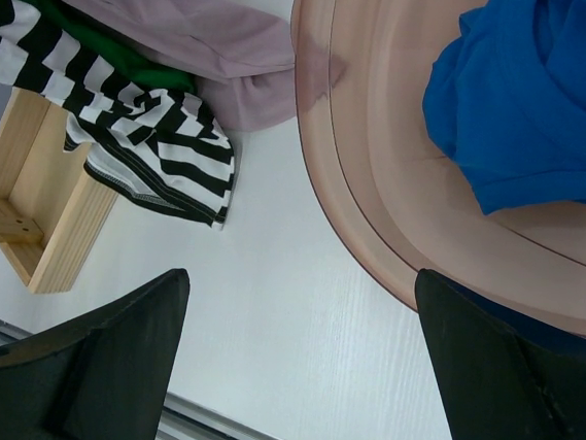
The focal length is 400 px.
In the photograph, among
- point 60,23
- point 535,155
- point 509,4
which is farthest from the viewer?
point 60,23

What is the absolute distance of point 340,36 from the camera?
0.314 meters

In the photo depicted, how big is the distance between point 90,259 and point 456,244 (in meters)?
0.493

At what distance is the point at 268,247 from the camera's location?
1.415ft

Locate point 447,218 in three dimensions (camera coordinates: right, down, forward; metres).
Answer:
(0.126, -0.001, 0.325)

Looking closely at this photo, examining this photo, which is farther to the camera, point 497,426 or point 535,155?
point 535,155

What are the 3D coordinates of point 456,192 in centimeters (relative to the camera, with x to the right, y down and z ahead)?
(13.6, -2.3, 33.0)

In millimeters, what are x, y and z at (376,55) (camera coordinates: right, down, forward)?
(81, -159, 388)

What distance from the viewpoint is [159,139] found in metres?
0.464

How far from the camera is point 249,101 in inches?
17.36

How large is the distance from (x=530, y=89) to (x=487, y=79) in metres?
0.030

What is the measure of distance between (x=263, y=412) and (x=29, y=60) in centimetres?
37.5

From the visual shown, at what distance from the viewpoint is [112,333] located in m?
0.092

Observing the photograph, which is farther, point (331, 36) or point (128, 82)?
point (128, 82)

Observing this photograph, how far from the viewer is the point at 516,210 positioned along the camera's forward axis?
11.94 inches

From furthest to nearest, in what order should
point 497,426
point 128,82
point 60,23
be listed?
point 128,82 > point 60,23 > point 497,426

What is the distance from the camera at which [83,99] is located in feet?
1.129

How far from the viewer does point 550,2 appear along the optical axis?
0.275 metres

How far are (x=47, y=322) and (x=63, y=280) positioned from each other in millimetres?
94

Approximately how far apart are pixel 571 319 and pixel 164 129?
382 mm

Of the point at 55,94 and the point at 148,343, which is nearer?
the point at 148,343

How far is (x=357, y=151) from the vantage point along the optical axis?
326 mm

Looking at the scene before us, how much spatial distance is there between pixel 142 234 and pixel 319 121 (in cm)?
33.1
